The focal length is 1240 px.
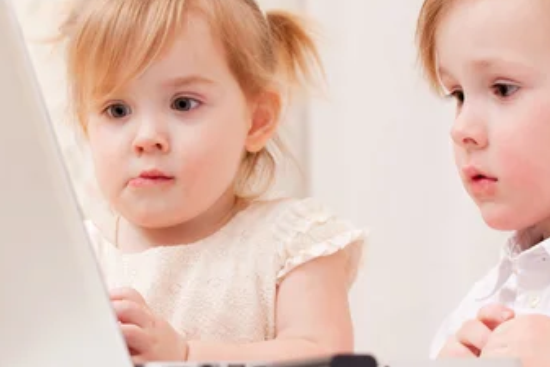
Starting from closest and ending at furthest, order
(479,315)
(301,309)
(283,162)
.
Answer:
(479,315), (301,309), (283,162)

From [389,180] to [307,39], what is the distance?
1.97 feet

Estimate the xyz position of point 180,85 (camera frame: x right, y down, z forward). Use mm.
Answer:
(-98, -101, 1278)

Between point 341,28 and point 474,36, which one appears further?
point 341,28

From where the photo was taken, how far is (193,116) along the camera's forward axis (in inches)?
50.7

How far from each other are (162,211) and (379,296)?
0.79m

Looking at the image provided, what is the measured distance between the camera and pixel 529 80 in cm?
110

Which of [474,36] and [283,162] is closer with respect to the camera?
[474,36]

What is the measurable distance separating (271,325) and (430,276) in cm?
75

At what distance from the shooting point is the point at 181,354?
1072 millimetres

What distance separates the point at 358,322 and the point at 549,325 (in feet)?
3.48

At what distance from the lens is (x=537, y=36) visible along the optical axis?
3.62ft

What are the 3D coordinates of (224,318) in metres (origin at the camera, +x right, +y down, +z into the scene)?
(-0.05, 0.14, 1.28)

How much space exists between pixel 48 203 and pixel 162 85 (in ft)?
1.55

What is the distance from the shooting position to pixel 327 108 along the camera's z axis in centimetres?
210

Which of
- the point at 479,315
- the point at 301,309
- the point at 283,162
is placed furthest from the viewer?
the point at 283,162

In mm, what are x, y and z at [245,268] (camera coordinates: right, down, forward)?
(-31, 89, 1293)

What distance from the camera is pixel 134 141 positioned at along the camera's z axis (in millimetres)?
1254

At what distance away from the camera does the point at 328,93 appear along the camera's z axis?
206 cm

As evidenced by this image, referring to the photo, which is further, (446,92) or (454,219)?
(454,219)

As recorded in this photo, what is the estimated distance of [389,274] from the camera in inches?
78.7

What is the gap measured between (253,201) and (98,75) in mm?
235

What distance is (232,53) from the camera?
133 centimetres
